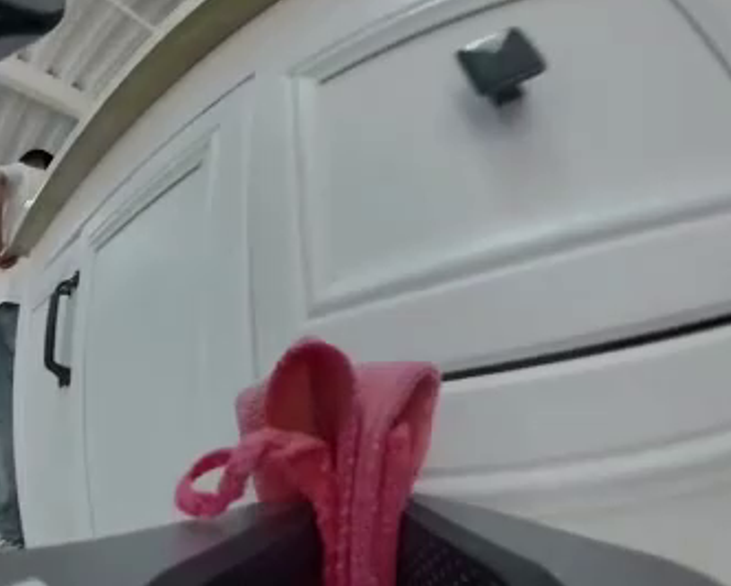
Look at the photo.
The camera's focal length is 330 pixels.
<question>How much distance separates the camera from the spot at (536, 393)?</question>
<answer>0.096 metres</answer>
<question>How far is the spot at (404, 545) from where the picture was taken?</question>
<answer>0.081 metres</answer>
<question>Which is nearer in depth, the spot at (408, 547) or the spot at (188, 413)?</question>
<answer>The spot at (408, 547)</answer>
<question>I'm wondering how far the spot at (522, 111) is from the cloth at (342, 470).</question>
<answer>0.148 metres</answer>
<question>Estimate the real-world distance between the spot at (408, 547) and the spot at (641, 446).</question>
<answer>0.078 metres</answer>
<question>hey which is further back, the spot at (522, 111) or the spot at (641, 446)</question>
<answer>The spot at (522, 111)</answer>
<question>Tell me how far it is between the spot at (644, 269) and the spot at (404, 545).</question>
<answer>0.114 metres</answer>
